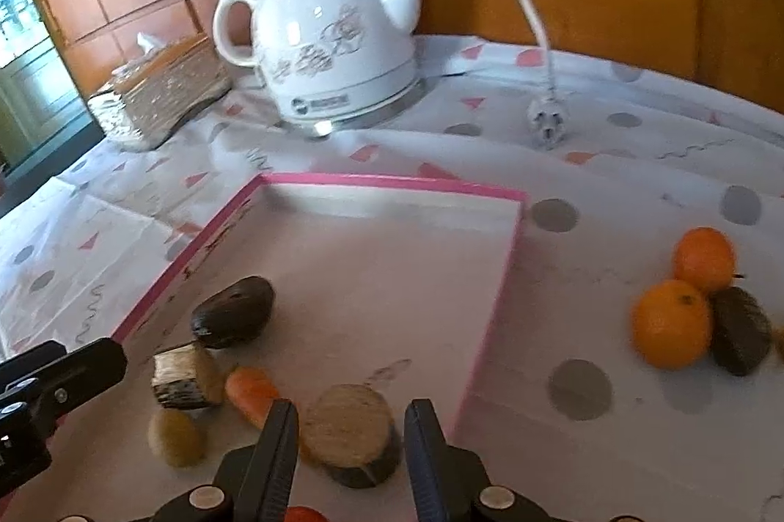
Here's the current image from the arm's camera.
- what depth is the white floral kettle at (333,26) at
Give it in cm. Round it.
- 33 centimetres
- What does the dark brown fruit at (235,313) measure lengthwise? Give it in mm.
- 45 millimetres
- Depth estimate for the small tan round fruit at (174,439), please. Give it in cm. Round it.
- 18 centimetres
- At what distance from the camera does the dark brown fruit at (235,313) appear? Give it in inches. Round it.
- 8 inches
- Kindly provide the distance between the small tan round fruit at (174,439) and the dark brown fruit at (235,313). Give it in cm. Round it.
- 7 centimetres
